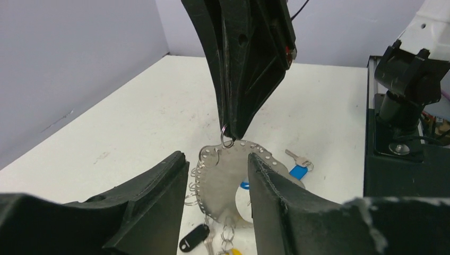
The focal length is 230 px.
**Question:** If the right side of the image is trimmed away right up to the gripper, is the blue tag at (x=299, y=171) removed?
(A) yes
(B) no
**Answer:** A

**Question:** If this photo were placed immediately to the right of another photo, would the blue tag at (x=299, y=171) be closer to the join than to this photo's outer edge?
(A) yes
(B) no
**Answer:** B

